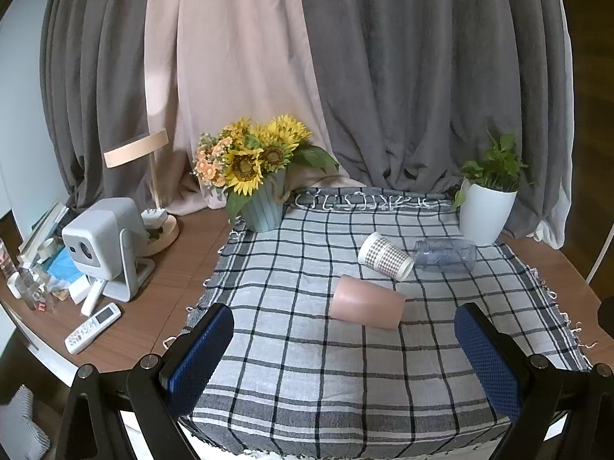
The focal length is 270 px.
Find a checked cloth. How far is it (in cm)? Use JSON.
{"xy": [307, 382], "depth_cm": 32.6}
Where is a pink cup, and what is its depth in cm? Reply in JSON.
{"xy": [360, 302], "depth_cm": 39.0}
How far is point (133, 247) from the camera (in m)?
0.433
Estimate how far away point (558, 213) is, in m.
0.578
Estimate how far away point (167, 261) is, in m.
0.549
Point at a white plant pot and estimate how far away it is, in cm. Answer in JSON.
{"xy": [483, 213], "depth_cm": 56.5}
